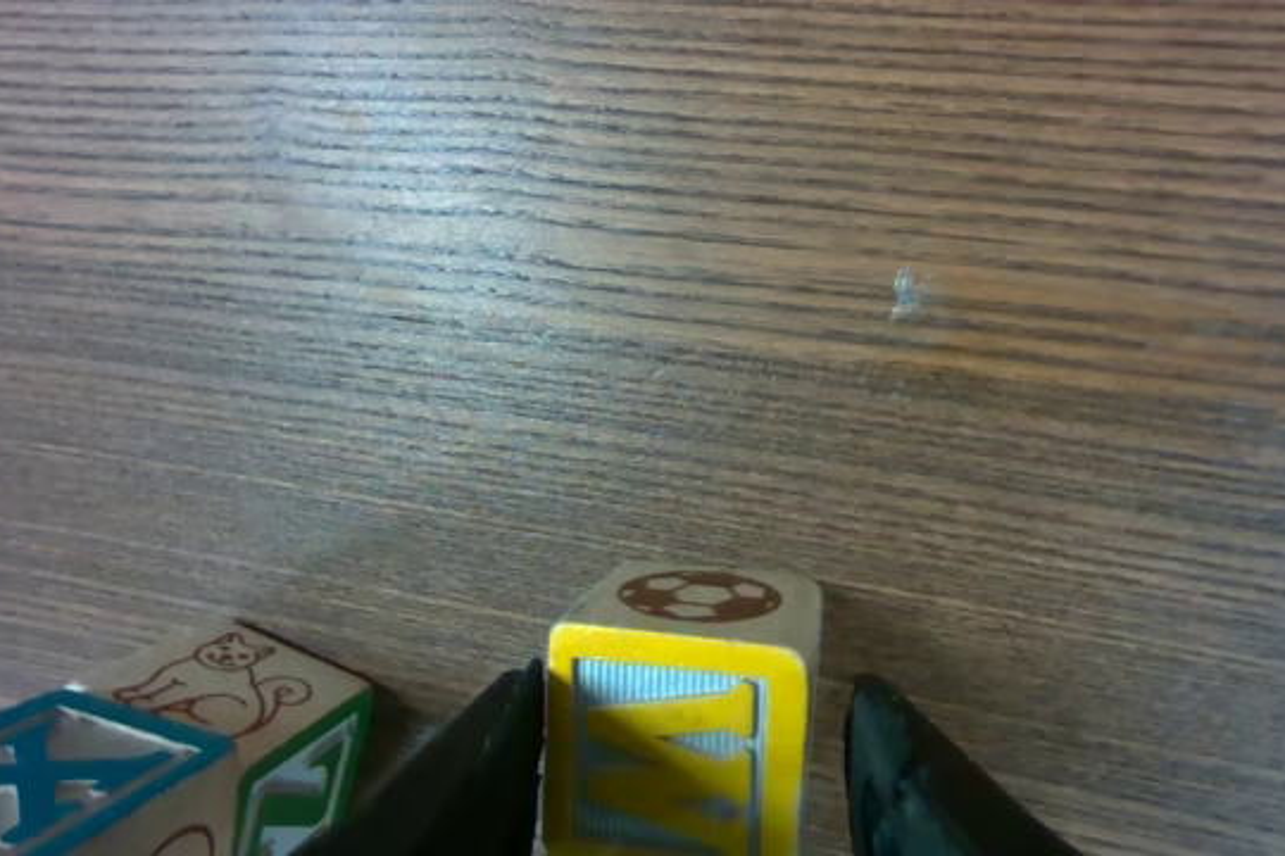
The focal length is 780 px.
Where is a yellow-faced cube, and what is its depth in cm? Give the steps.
Location: (684, 650)
Edge pixels: (550, 707), (809, 714)
Span in the image = √((809 − 550)² + (714 − 707)²) = 259 px
Actual span ≈ 2.9 cm
Distance from the camera = focal length × actual span / span in the image = 780 × 2.9 / 259 = 8.7 cm
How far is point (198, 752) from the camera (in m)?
0.100
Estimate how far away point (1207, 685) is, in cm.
10.4
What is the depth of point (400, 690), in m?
0.129
